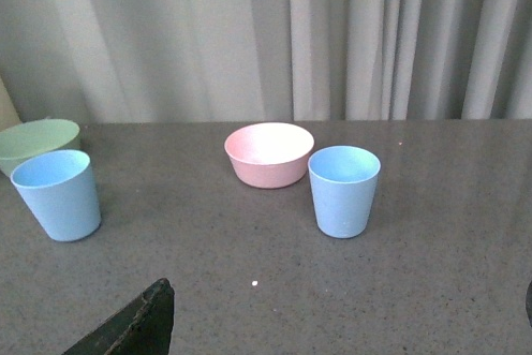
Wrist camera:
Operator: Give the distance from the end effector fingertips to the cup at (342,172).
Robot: 40.1 cm away.
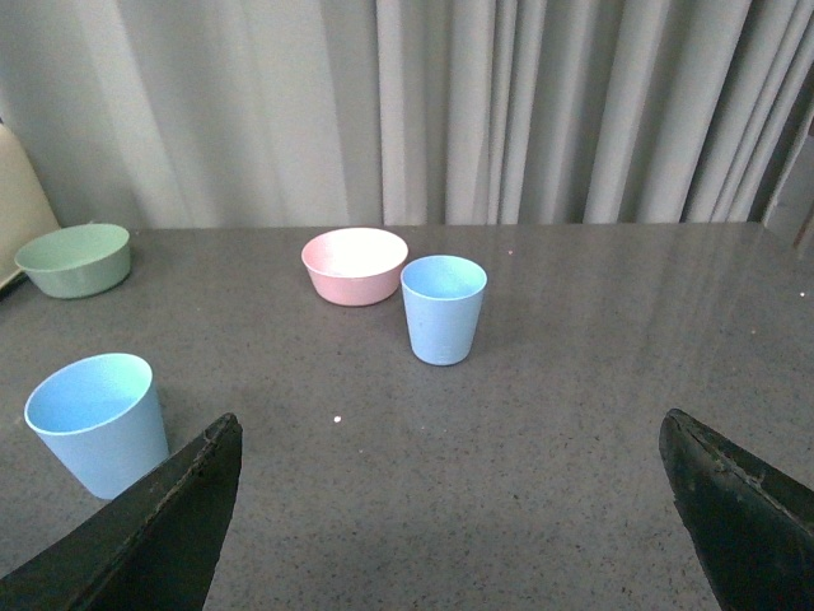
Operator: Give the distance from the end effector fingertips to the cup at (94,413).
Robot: 36.2 cm away.
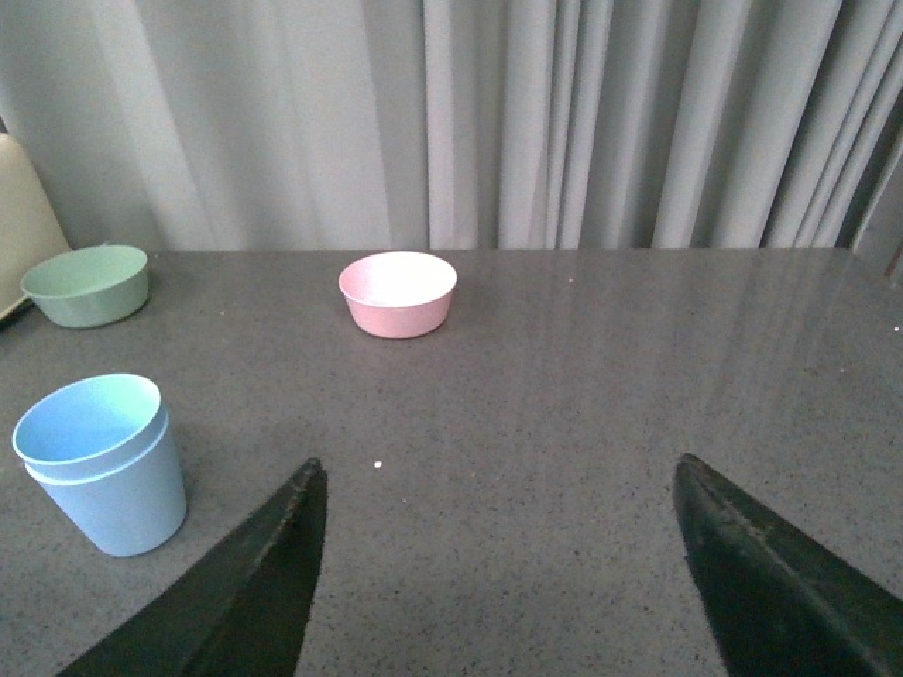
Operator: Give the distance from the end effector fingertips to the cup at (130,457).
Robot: 28.6 cm away.
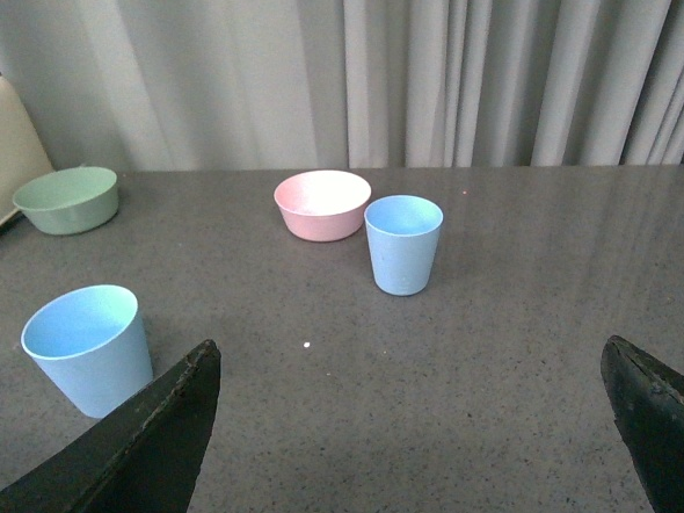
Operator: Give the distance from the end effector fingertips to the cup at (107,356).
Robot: 30.0 cm away.
